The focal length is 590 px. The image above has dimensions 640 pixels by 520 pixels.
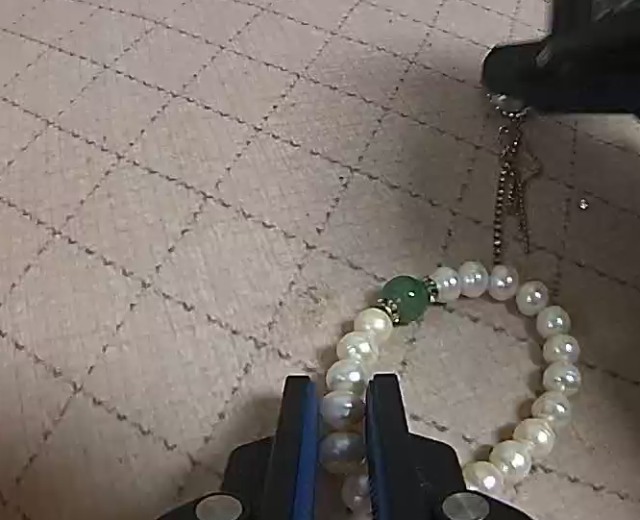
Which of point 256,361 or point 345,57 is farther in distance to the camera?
point 345,57

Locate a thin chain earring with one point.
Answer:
(513, 174)

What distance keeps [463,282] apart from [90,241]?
0.104 m

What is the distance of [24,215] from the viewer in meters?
0.162

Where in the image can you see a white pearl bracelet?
(544, 367)

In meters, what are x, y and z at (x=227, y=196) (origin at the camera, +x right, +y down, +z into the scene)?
(-0.027, -0.019, 0.172)

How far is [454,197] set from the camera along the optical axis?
0.582 ft

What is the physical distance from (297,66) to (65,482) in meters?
0.162

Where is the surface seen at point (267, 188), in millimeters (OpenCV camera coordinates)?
(-16, -21, 175)

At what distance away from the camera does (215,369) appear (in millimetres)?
138

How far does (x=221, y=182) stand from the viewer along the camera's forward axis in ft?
0.574

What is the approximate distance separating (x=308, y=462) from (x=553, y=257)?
0.348 ft

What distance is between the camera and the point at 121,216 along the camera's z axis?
164 mm

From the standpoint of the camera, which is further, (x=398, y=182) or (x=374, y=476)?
(x=398, y=182)

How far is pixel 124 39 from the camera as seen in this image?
0.218 meters

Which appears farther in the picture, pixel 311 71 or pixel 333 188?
pixel 311 71

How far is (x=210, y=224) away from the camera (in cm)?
16.5

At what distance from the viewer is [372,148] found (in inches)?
7.42

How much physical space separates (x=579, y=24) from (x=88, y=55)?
0.589ft
